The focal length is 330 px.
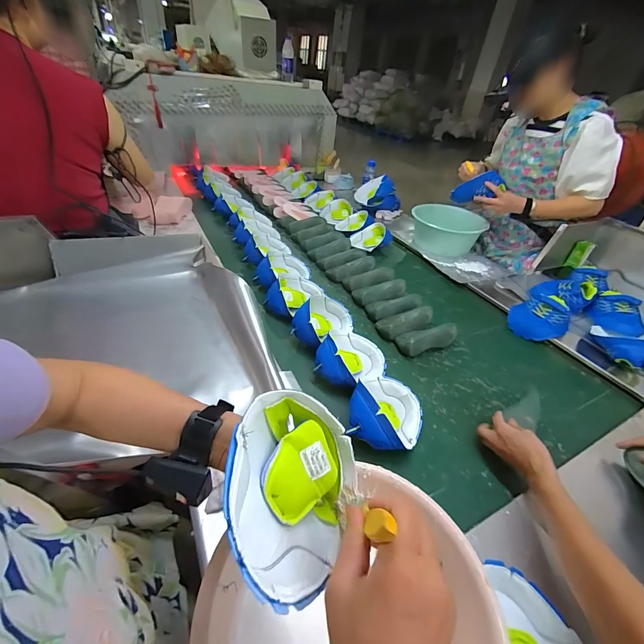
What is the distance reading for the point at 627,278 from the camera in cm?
135.3

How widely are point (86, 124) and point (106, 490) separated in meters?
0.92

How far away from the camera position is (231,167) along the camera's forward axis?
203.5 cm

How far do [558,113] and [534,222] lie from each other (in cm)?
37.5

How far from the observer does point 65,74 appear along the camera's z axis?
830 mm

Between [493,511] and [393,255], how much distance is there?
1.08 metres

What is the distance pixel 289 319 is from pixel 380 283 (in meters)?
0.35

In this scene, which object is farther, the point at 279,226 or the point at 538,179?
the point at 279,226

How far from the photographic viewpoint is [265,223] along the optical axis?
1.42 meters

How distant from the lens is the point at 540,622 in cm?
43.1

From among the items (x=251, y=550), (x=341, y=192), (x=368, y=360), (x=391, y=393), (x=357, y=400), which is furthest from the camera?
(x=341, y=192)

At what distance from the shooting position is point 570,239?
1.45m

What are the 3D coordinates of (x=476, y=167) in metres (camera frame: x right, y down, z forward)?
(0.651, -0.651, 1.379)

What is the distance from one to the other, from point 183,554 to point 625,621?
1.922ft

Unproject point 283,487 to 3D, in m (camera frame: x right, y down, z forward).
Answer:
(-0.034, 0.148, 0.292)

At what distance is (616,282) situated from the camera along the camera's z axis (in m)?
1.38

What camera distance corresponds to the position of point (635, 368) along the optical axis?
879 millimetres

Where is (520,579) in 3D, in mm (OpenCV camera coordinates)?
(279, 362, 461)

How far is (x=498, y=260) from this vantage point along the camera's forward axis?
1385mm

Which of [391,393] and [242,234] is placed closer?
[391,393]

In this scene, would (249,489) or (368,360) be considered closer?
(249,489)

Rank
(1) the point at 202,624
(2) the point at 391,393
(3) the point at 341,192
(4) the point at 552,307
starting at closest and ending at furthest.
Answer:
(1) the point at 202,624
(2) the point at 391,393
(4) the point at 552,307
(3) the point at 341,192

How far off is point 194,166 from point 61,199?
128.0 cm
